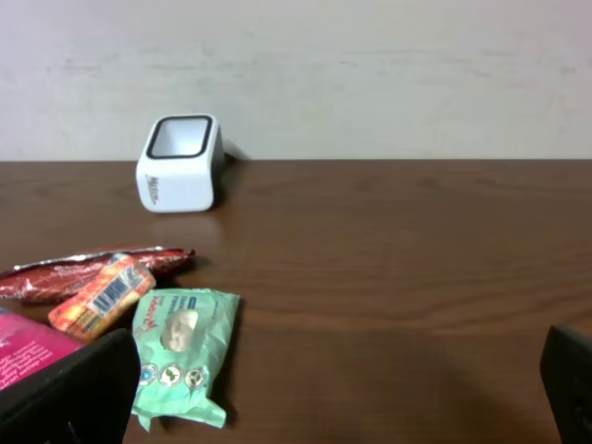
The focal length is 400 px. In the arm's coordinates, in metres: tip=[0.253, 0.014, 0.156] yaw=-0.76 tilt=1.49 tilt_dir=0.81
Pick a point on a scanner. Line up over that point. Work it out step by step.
Scanner: at (178, 163)
Spot straight below the gripper: below the picture
Gap right in the picture ≈ -0.184 m
Gap up in the picture ≈ 0.362 m
Picture right, in the arm's axes = (cos(yaw), sin(yaw)) = (cos(-0.76), sin(-0.76)) = (0.725, -0.689)
Picture up, in the arm's axes = (-sin(yaw), cos(yaw)) = (0.689, 0.725)
Move = gap right * picture right + gap up * picture up = -0.184 * (0.725, -0.689) + 0.362 * (0.689, 0.725) = (0.116, 0.389) m
Target = tip + move = (0.253, 0.014) + (0.116, 0.389) = (0.369, 0.403) m
Distance to move = sqrt(0.116^2 + 0.389^2) = 0.406 m
Lined up before moving (within 0.02 m)? 0.406 >= 0.02, so no
